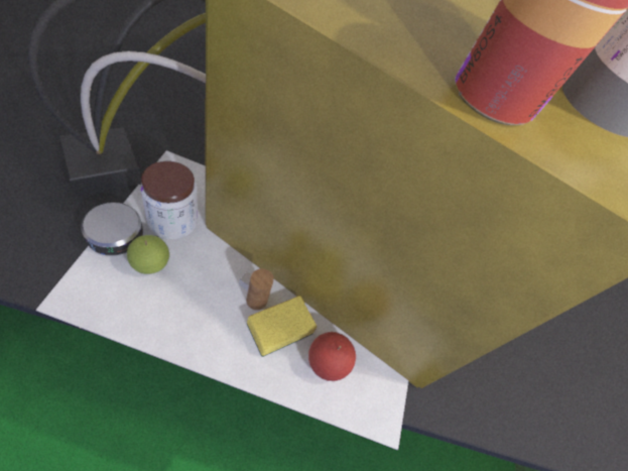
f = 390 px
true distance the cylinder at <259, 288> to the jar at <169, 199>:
18.6 cm
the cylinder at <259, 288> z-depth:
56.7 cm
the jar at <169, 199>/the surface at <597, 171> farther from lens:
The jar at <169, 199>
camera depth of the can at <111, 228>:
61.1 cm
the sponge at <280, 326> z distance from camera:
59.1 cm
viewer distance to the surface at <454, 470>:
136.3 cm
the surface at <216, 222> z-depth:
65.6 cm
